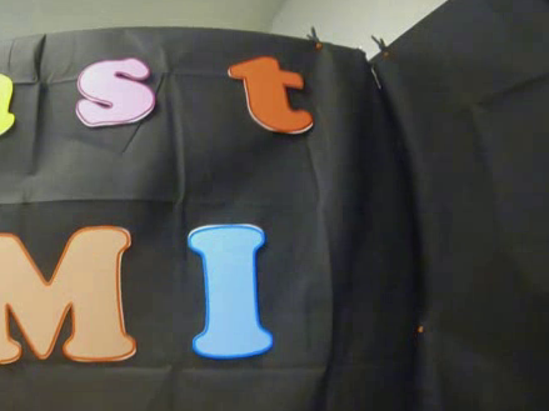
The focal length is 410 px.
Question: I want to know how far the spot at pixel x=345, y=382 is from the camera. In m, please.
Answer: 0.889 m.

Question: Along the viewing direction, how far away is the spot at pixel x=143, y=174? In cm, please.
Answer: 90.7 cm.

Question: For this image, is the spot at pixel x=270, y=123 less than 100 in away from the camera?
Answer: Yes.

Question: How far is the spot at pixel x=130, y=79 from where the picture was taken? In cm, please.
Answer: 104.4 cm.

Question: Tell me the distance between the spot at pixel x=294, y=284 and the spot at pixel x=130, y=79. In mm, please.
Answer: 717 mm.

